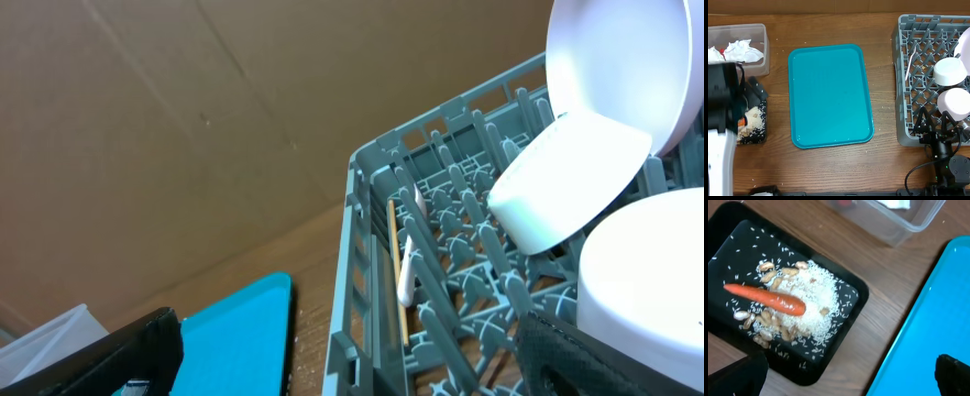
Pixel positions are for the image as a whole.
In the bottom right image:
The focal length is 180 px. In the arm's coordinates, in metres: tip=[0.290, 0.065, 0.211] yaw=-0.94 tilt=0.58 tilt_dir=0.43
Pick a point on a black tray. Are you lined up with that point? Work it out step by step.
Black tray: pixel (709, 265)
Where the gripper would land: (835, 331)
Gap right in the image ≈ -0.214 m
Gap up in the image ≈ 0.110 m
Image right, in the arm's axes = (cos(yaw), sin(yaw)) = (cos(-0.94), sin(-0.94)) = (0.590, -0.808)
Image up, in the arm's axes = (-sin(yaw), cos(yaw)) = (0.808, 0.590)
Move = gap right * image right + gap up * image up = -0.214 * (0.590, -0.808) + 0.110 * (0.808, 0.590) = (-0.037, 0.238) m
Goal = tip + move = (0.290, 0.065) + (-0.037, 0.238) = (0.253, 0.303) m
Length of the move = sqrt((-0.037)^2 + 0.238^2) = 0.241 m
Lined up (within 0.02 m)? 0.241 >= 0.02, so no
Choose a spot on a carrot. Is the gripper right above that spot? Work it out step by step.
Carrot: pixel (766, 299)
Where the gripper would land: (835, 331)
Gap right in the image ≈ -0.112 m
Gap up in the image ≈ 0.052 m
Image right, in the arm's axes = (cos(yaw), sin(yaw)) = (cos(-0.94), sin(-0.94)) = (0.590, -0.808)
Image up, in the arm's axes = (-sin(yaw), cos(yaw)) = (0.808, 0.590)
Move = gap right * image right + gap up * image up = -0.112 * (0.590, -0.808) + 0.052 * (0.808, 0.590) = (-0.024, 0.121) m
Goal = tip + move = (0.290, 0.065) + (-0.024, 0.121) = (0.266, 0.186) m
Length of the move = sqrt((-0.024)^2 + 0.121^2) = 0.123 m
Lined up (within 0.02 m)? 0.123 >= 0.02, so no
